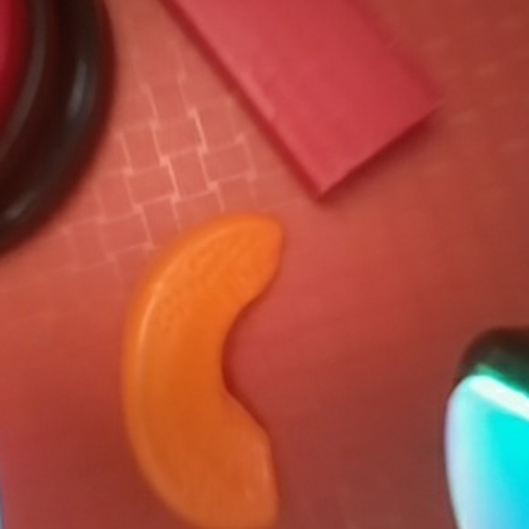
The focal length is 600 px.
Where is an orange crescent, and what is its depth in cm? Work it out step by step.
Pixel: (196, 374)
Endpoints: (198, 525), (204, 223)
Apparent size = √((204 − 198)² + (525 − 223)²) = 302 px
Real size ≈ 5.8 cm
Depth = focal length × real size / apparent size = 600 × 5.8 / 302 = 11.5 cm
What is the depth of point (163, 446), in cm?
11.3
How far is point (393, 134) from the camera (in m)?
0.11
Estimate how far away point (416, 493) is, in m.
0.12
